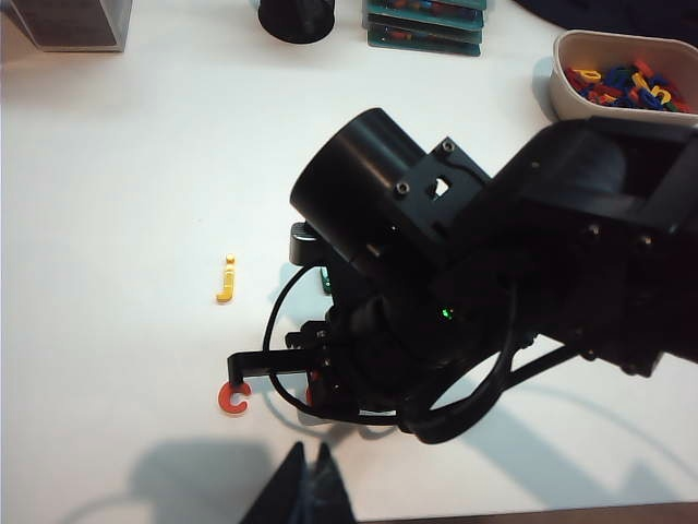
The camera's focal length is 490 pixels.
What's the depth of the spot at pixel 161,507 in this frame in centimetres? It's roughly 33.4cm from the lens.
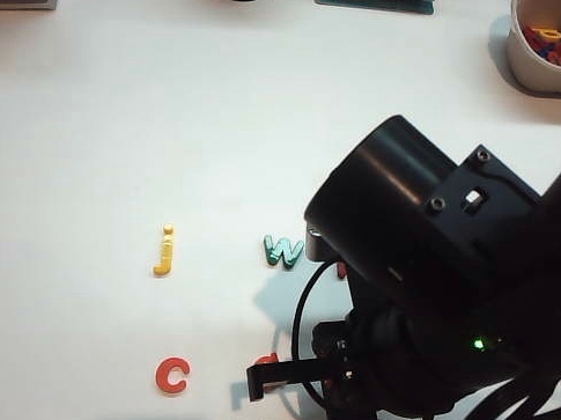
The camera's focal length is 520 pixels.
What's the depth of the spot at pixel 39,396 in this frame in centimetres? It's roughly 35.6cm from the lens.
